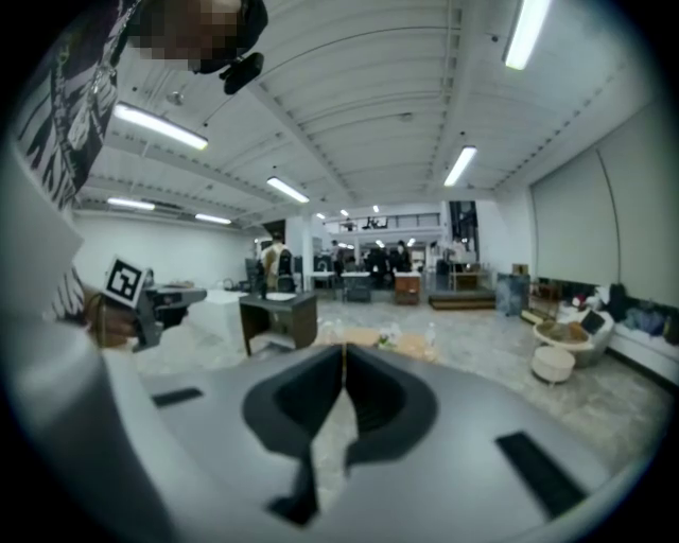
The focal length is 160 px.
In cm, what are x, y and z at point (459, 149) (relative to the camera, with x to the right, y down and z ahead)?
(185.8, -192.3, 187.3)

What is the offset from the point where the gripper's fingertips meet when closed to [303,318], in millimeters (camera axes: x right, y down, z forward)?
(-405, 461, 1458)

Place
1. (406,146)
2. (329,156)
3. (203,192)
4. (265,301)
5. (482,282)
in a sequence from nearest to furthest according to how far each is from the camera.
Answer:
(265,301), (406,146), (329,156), (203,192), (482,282)

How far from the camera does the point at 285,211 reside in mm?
4932

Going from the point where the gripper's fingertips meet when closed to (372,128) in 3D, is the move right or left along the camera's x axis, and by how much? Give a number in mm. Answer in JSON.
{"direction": "right", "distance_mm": 391}

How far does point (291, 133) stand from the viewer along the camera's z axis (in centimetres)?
153.2

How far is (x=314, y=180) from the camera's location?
321.9cm

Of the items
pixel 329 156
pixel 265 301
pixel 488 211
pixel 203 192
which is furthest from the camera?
pixel 488 211

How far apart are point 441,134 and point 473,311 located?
3.340 m

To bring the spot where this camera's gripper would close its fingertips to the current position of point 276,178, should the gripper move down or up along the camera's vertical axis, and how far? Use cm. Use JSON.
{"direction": "up", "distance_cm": 162.7}

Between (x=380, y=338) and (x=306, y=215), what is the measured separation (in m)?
4.460

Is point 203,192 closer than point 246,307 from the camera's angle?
No

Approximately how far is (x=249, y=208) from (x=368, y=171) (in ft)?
12.683

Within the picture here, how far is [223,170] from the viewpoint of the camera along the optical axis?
91.28 inches

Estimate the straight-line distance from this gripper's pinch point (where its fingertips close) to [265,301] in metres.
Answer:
1.635

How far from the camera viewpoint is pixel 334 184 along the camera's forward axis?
3008mm

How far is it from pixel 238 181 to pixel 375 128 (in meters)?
2.890

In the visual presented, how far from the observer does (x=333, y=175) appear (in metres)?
2.775

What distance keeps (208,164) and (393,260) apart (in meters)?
4.894

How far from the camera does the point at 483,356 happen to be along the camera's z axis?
1.365 meters

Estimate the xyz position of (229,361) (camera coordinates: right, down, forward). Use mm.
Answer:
(-1381, 1119, 1525)

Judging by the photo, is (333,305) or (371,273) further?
(371,273)

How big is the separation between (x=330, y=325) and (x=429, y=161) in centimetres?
315.6

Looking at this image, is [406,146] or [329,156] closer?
[406,146]

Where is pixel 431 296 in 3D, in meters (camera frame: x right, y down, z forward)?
(2.167, 0.699, 3.672)

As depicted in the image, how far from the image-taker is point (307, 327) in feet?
5.296

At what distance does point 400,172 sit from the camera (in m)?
2.871
